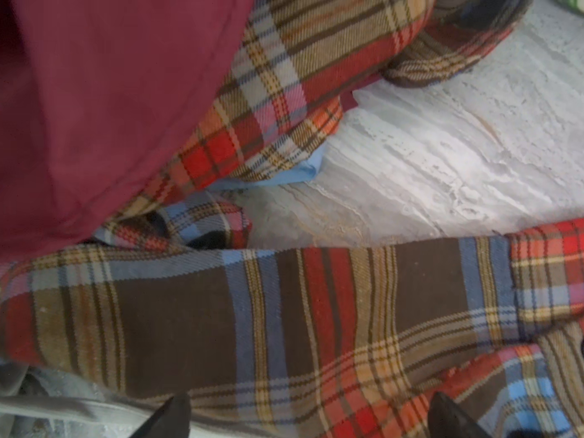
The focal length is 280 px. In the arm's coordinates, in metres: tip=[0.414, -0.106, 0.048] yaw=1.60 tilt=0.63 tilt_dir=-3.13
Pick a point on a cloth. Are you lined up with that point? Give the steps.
Cloth: at (214, 313)
Where the gripper would land if it went straight down: (306, 402)
Offset right in the image ≈ -0.035 m
Offset up in the image ≈ 0.030 m
Image right, in the arm's axes = (cos(yaw), sin(yaw)) = (cos(1.60), sin(1.60)) = (-0.029, 1.000)
Image up, in the arm's axes = (-sin(yaw), cos(yaw)) = (-1.000, -0.029)
Move = offset right * image right + offset up * image up = -0.035 * (-0.029, 1.000) + 0.030 * (-1.000, -0.029) = (-0.029, -0.036) m
Target = tip + move = (0.414, -0.106) + (-0.029, -0.036) = (0.385, -0.142) m
Distance to move = sqrt((-0.029)^2 + (-0.036)^2) = 0.046 m
Lined up (within 0.02 m)? 0.046 >= 0.02, so no
